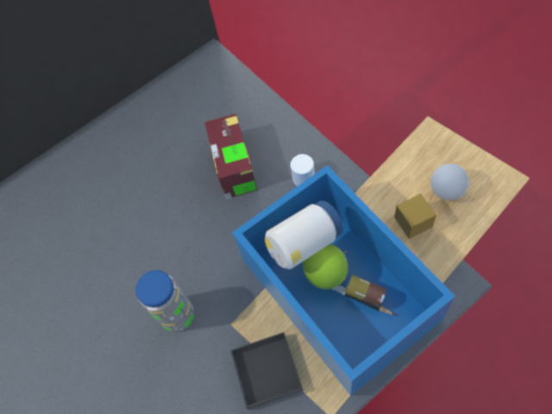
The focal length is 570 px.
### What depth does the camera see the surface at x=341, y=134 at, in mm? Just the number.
2136

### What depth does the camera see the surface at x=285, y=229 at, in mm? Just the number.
884

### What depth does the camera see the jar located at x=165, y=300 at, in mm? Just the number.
864

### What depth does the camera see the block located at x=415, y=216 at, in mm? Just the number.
985

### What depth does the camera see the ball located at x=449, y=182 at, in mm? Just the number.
996

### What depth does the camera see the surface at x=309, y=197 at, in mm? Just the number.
988

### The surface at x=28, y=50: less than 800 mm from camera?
No.

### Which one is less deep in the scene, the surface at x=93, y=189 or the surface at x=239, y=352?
surface at x=239, y=352

